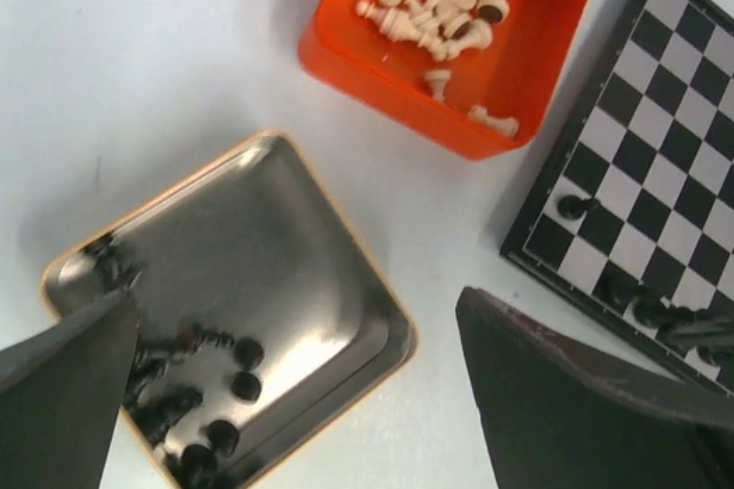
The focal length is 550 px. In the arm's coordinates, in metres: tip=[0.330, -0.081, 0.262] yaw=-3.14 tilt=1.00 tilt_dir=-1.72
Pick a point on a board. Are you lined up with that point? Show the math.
Board: pixel (652, 145)
Going straight down, the gripper lands at: (222, 281)
Gap right in the image ≈ 0.360 m
Gap up in the image ≈ 0.113 m
Image right, in the arm's axes = (cos(yaw), sin(yaw)) = (cos(-3.14), sin(-3.14)) = (-1.000, -0.002)
Image up, in the arm's axes = (-sin(yaw), cos(yaw)) = (0.002, -1.000)
Move = gap right * image right + gap up * image up = 0.360 * (-1.000, -0.002) + 0.113 * (0.002, -1.000) = (-0.360, -0.114) m
Target = tip + move = (0.330, -0.081) + (-0.360, -0.114) = (-0.030, -0.195) m
Length of the move = sqrt((-0.360)^2 + (-0.114)^2) = 0.378 m
Lined up (within 0.02 m)? 0.378 >= 0.02, so no
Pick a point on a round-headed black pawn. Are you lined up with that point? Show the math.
Round-headed black pawn: pixel (244, 386)
Going straight down, the gripper lands at: (222, 281)
Gap right in the image ≈ 0.015 m
Gap up in the image ≈ -0.071 m
Image right, in the arm's axes = (cos(yaw), sin(yaw)) = (cos(-3.14), sin(-3.14)) = (-1.000, -0.002)
Image up, in the arm's axes = (-sin(yaw), cos(yaw)) = (0.002, -1.000)
Move = gap right * image right + gap up * image up = 0.015 * (-1.000, -0.002) + (-0.071) * (0.002, -1.000) = (-0.015, 0.071) m
Target = tip + move = (0.330, -0.081) + (-0.015, 0.071) = (0.315, -0.010) m
Length of the move = sqrt((-0.015)^2 + 0.071^2) = 0.073 m
Lined up (within 0.02 m)? 0.073 >= 0.02, so no
